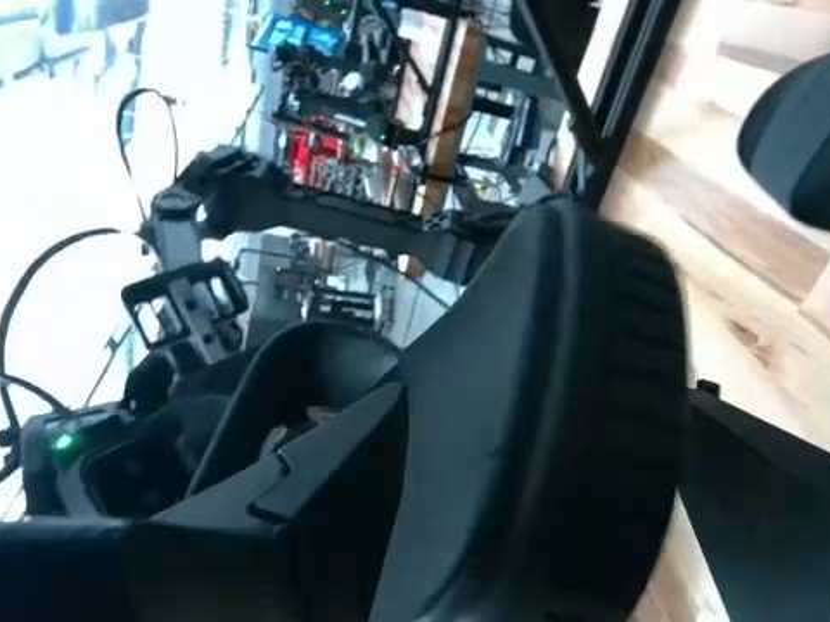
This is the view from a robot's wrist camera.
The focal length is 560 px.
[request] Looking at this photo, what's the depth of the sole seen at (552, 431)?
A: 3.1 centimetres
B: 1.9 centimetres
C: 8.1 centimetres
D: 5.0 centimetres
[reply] C
